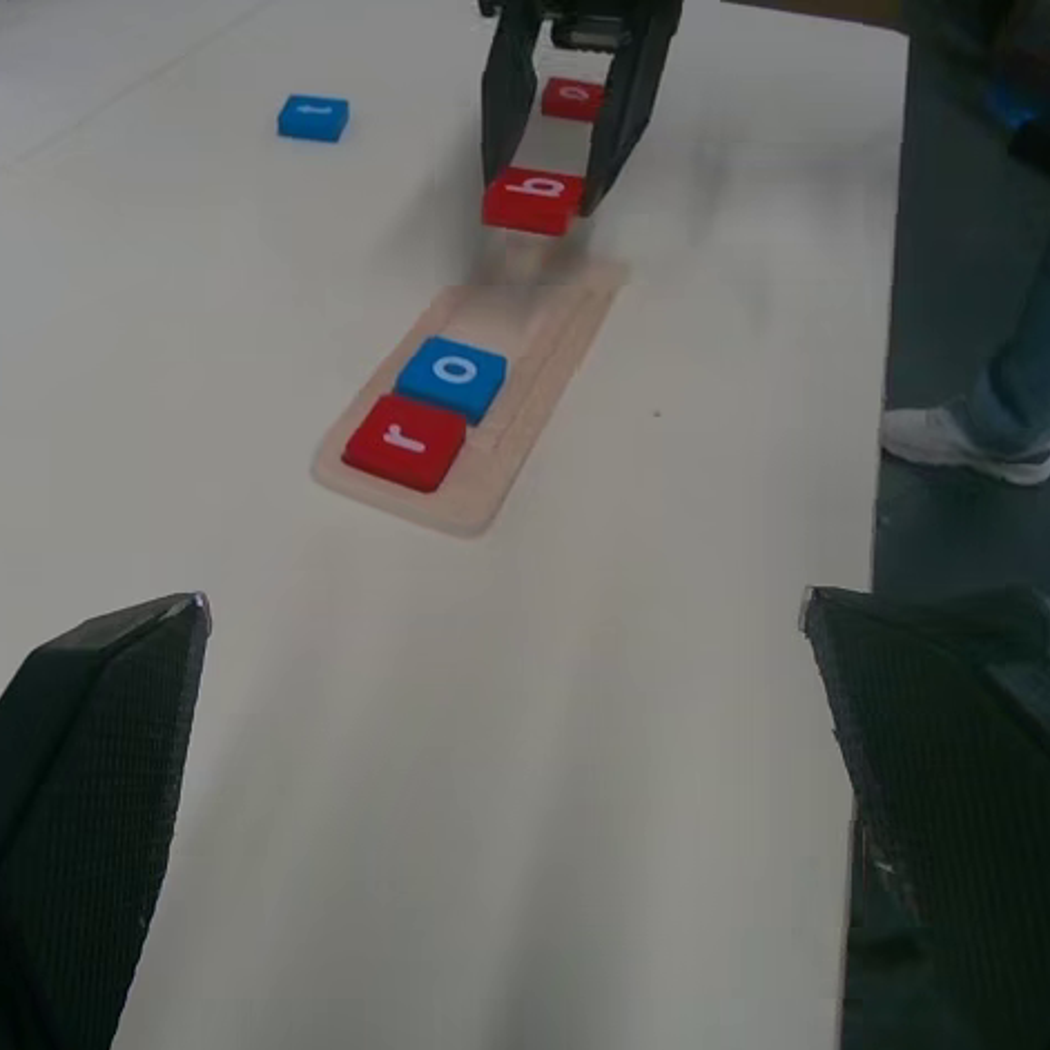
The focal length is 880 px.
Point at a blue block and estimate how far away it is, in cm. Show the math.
Position in the image: (315, 114)
Opposite edges: (279, 115), (348, 122)
Size in the image = sqrt((348 - 279)^2 + (122 - 115)^2) = 69 px
Actual size ≈ 3.6 cm
Depth = focal length * actual size / size in the image = 880 * 3.6 / 69 = 45.9 cm
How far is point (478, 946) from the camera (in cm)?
19.2
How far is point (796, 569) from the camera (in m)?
0.271
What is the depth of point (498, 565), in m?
0.266
